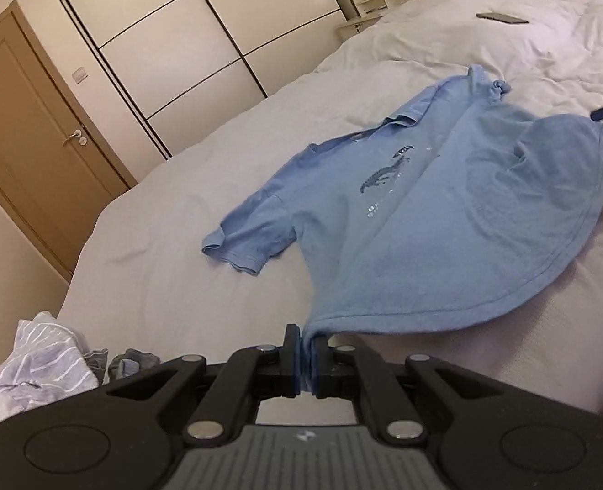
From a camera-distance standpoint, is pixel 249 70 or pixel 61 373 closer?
pixel 61 373

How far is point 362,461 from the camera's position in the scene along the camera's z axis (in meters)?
0.05

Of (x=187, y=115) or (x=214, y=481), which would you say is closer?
(x=214, y=481)

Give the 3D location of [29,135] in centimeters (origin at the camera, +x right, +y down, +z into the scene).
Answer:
(-186.3, -76.4, 170.1)

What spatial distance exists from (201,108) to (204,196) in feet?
5.16

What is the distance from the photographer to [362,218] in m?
0.41

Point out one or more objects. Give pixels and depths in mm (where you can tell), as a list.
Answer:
- big bed (166, 214)
- brown door (16, 132)
- blue t-shirt (404, 214)
- pale wardrobe (203, 41): 1878 mm
- striped cloth (39, 365)
- phone (502, 18): 633 mm

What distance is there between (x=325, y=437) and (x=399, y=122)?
0.57 meters

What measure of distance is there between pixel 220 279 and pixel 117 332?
0.754ft

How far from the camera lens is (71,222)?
202.0 cm

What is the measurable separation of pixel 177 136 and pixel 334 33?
1.24 m

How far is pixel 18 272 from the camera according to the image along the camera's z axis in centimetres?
134.3

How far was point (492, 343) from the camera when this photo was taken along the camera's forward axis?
219 millimetres

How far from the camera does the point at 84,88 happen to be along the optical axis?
1.75 metres

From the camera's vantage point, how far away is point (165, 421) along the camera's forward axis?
0.214 ft

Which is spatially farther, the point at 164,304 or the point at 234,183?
the point at 234,183

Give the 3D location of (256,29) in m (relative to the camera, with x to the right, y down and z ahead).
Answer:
(-0.291, -1.376, 1.871)

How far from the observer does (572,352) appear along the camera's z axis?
7.09 inches
